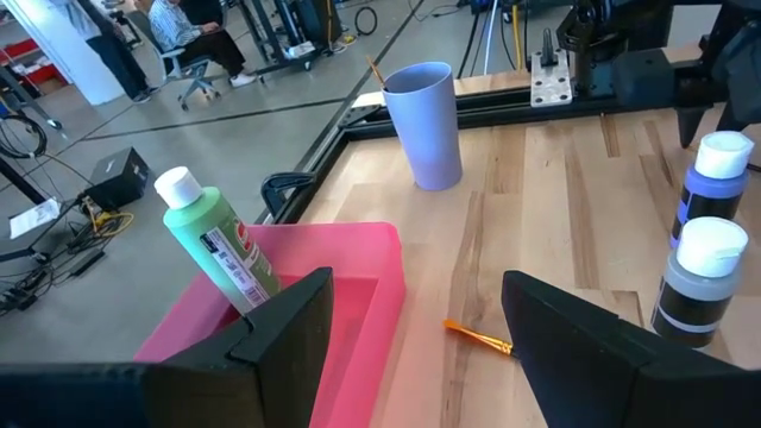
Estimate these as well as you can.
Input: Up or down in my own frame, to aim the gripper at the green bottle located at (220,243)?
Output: Down
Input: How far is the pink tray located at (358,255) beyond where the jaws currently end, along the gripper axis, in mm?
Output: 236 mm
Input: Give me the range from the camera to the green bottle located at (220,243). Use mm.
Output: 315 mm
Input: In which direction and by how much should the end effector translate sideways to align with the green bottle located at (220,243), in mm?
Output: Left: 145 mm
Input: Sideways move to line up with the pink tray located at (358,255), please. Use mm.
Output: Left: 35 mm
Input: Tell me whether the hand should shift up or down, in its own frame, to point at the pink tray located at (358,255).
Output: Down
